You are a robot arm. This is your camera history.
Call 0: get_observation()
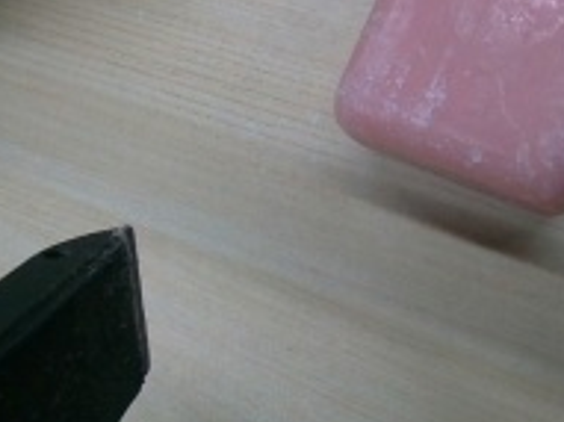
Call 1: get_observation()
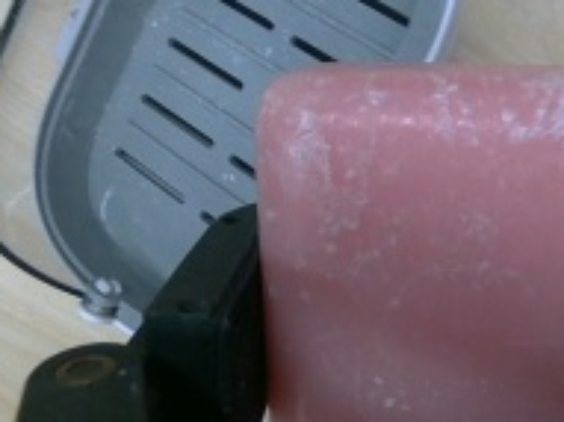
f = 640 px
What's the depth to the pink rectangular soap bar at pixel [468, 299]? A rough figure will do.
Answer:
~3 inches
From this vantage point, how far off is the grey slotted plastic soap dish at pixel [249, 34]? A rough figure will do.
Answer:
~6 inches
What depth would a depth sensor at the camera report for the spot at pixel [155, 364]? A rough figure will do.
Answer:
~3 inches
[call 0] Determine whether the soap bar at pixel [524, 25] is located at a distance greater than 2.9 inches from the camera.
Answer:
yes
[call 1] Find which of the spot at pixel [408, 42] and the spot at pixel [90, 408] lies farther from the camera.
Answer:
the spot at pixel [408, 42]
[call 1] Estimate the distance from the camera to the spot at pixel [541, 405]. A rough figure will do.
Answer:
~3 inches
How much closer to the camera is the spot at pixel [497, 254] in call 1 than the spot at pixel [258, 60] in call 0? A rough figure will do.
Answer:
4 inches
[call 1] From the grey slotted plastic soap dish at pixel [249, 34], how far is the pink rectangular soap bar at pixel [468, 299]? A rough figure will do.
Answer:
~4 inches
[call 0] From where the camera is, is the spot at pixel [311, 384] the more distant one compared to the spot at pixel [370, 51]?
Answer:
yes
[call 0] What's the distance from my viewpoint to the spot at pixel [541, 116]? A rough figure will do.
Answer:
~4 inches
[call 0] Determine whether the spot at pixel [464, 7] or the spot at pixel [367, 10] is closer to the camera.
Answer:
the spot at pixel [464, 7]
